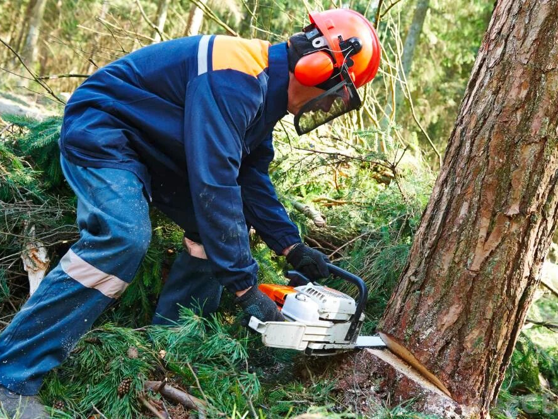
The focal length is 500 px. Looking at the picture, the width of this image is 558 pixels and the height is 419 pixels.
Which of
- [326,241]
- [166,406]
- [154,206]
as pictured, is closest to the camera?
[166,406]

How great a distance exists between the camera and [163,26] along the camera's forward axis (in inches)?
443

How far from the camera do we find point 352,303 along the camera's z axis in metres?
2.32

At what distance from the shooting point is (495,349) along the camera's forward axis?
2.26m

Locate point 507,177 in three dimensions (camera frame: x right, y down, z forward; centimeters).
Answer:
(97, -14, 213)

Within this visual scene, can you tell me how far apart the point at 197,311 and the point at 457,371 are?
139 centimetres

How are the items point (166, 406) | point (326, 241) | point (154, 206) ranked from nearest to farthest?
1. point (166, 406)
2. point (154, 206)
3. point (326, 241)

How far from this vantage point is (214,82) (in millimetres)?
2112

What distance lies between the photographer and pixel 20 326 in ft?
6.58

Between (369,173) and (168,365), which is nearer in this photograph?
(168,365)

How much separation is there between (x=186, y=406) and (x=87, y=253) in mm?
792

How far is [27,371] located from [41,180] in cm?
143

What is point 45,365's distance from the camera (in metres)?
2.03

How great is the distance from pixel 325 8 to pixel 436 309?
7408 mm

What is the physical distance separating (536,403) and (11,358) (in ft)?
8.49

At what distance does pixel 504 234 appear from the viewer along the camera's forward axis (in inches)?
85.0

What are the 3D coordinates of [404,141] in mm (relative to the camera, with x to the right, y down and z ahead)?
(1312, -709, 5275)

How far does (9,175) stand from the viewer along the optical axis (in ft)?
9.67

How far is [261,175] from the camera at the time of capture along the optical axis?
110 inches

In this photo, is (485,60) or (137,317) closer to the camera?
(485,60)

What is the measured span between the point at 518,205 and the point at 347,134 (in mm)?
3304

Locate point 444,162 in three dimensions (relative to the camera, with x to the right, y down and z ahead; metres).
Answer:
(0.78, -0.22, 2.39)
